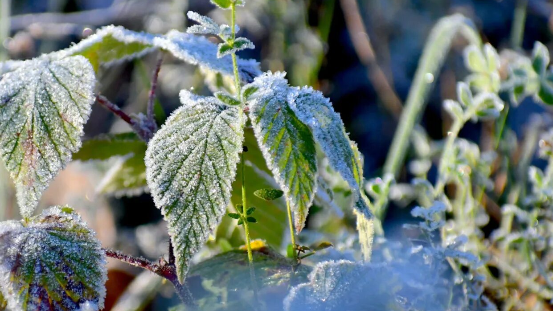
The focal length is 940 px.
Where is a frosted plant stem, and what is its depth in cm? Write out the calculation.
Position in the image: (239, 121)
Edges: (231, 3), (255, 283)
Apparent size = √((255 - 231)² + (283 - 3)²) = 281 px
Real size ≈ 7.1 cm
Distance from the camera = focal length · real size / apparent size = 940 · 7.1 / 281 = 23.8 cm
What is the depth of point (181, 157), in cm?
22.7
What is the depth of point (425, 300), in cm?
27.7
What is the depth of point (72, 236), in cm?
24.0
